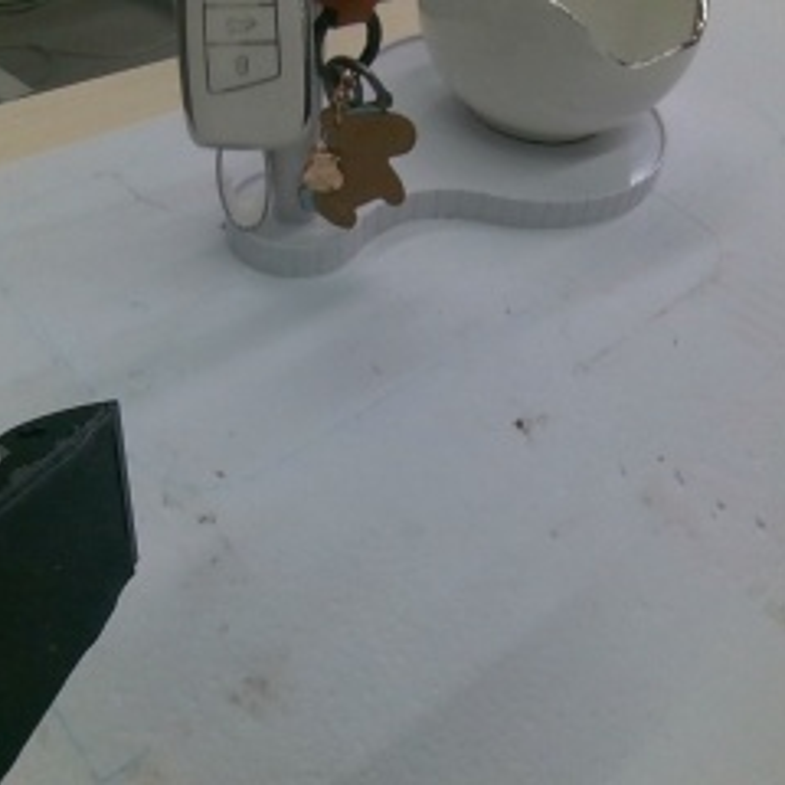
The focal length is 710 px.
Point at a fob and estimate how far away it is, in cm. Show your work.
Location: (246, 37)
Endpoints: (181, 75), (309, 75)
Size in pixels = 309 - 181 = 128 px
Physical size ≈ 3.9 cm
Depth = focal length * physical size / size in pixels = 710 * 3.9 / 128 = 21.6 cm
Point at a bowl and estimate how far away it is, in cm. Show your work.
Location: (554, 67)
Endpoints: (439, 71), (681, 71)
Size in pixels = 681 - 439 = 242 px
Physical size ≈ 10.9 cm
Depth = focal length * physical size / size in pixels = 710 * 10.9 / 242 = 32.0 cm
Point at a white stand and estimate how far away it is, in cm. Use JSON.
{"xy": [488, 178], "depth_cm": 33.2}
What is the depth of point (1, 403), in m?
0.242
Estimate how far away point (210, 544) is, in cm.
21.8
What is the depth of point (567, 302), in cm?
30.3
